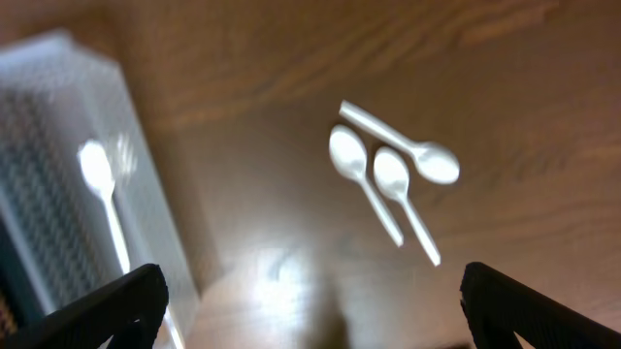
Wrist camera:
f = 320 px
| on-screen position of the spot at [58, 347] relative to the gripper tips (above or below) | below |
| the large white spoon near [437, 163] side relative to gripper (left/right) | right |
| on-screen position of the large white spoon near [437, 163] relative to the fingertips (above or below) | above |
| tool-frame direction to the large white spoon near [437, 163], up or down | down |
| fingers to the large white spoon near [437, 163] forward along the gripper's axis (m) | 0.282 |
